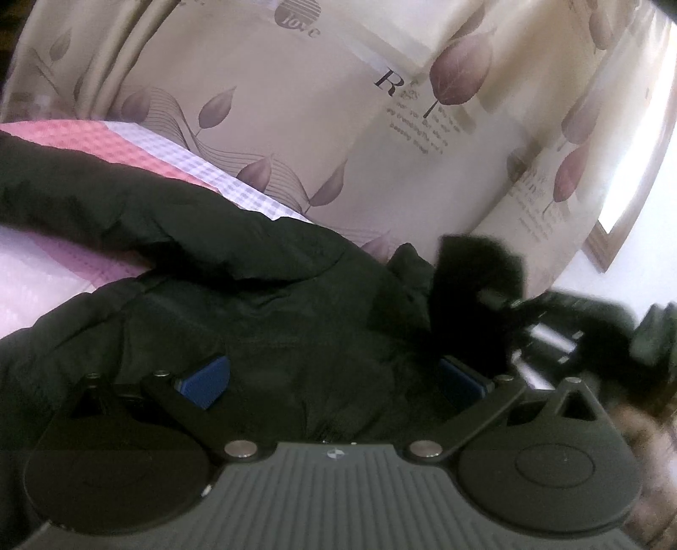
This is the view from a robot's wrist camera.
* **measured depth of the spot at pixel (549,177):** 41 centimeters.
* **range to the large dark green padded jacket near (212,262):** 19 centimeters.
